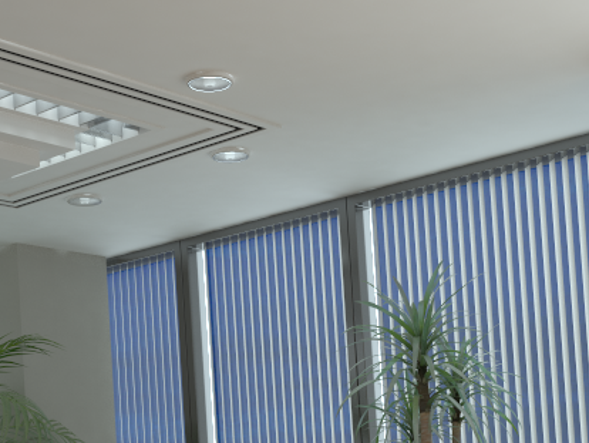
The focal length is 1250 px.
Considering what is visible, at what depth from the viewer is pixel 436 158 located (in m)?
7.45

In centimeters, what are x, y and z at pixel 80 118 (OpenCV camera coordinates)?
(-107, -49, 658)

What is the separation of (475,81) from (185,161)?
6.08 ft

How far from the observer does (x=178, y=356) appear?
9.15 metres

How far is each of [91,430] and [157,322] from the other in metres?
0.94

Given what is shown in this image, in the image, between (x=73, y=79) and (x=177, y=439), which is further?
(x=177, y=439)

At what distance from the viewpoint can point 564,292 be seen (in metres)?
7.13

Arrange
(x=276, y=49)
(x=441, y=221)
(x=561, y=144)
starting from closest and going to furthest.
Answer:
(x=276, y=49) < (x=561, y=144) < (x=441, y=221)

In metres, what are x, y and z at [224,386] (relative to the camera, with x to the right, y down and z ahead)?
(-0.50, 1.16, 8.89)

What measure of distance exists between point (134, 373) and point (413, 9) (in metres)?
4.94

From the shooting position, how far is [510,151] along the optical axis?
738 centimetres

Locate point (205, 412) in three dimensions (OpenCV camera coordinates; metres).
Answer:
(-0.64, 1.34, 8.88)

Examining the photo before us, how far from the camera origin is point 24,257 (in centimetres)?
900

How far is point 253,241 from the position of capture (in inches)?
350

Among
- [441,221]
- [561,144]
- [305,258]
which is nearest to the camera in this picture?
[561,144]

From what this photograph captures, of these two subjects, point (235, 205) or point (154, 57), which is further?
point (235, 205)

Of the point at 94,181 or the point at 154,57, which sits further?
the point at 94,181

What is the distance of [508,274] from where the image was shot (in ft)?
24.4

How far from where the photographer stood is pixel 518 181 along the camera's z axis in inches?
293

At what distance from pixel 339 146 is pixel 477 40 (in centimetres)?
158

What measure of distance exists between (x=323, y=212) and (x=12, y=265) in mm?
2280

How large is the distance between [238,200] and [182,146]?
50.1 inches

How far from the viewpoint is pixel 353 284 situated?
804 centimetres
